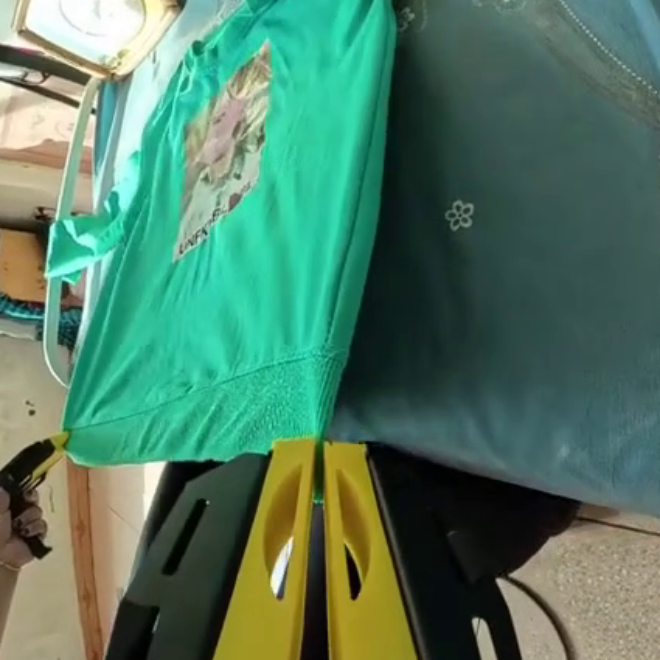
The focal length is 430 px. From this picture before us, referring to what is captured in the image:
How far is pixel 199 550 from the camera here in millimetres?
74

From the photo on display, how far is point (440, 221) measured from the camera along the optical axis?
0.305 meters

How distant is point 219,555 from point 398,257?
277mm

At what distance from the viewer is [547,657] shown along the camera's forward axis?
0.591 metres

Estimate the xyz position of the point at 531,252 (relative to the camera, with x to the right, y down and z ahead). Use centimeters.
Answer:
(12.2, -5.2, 25.6)

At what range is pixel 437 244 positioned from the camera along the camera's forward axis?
30.3cm

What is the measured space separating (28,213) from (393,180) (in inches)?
95.25

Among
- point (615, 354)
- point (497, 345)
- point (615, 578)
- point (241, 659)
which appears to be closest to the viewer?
point (241, 659)

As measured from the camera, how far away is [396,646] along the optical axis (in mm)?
57

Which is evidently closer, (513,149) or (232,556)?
(232,556)

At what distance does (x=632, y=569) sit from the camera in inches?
21.43

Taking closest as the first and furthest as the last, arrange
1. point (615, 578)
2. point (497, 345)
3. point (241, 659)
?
1. point (241, 659)
2. point (497, 345)
3. point (615, 578)

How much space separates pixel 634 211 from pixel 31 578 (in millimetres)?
3686

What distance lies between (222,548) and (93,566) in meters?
3.555

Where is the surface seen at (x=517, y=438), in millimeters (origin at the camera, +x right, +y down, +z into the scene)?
(113, 59, 240)

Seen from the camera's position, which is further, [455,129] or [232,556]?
[455,129]

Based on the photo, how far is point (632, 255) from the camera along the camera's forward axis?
0.211 metres

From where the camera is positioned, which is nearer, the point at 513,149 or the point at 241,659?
the point at 241,659

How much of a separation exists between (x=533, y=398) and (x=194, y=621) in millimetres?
229

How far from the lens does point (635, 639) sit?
49.7cm

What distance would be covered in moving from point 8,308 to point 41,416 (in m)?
0.999

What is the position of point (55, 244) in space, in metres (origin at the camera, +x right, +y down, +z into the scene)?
(-0.624, -0.234, 0.905)

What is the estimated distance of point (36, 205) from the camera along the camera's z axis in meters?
1.956
